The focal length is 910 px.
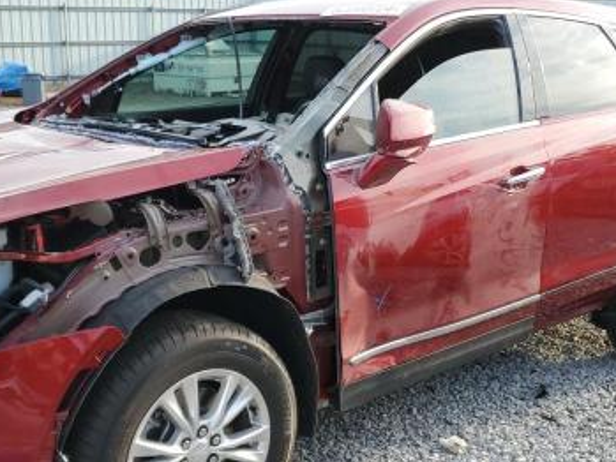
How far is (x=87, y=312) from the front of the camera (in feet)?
8.33

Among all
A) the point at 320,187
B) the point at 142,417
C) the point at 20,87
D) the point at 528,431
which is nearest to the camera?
the point at 142,417

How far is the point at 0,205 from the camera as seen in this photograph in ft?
8.37

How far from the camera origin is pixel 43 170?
290 cm

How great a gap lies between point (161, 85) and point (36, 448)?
2524 millimetres

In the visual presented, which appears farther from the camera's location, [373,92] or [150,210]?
[373,92]

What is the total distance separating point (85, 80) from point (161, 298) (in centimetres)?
211

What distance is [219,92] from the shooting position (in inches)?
187

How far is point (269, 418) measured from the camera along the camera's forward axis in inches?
117

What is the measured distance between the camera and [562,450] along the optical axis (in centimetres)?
381

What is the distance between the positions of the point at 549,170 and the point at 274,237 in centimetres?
145

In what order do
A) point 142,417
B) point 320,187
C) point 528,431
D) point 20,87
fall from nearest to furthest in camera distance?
point 142,417 → point 320,187 → point 528,431 → point 20,87

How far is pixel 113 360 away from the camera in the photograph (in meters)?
2.59

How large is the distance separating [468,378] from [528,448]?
0.77 meters

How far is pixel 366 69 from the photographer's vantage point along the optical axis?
3.38 m

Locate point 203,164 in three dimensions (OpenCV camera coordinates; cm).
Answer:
(-34, -21, 296)

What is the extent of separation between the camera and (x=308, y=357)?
3087 mm

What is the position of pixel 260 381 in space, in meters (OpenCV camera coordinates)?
(-0.15, 0.49, 2.90)

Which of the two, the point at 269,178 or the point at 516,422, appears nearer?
the point at 269,178

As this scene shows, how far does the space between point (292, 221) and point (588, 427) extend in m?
1.86

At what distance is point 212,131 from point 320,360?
3.16 ft

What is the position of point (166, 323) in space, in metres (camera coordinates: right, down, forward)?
(-0.43, 0.28, 2.72)
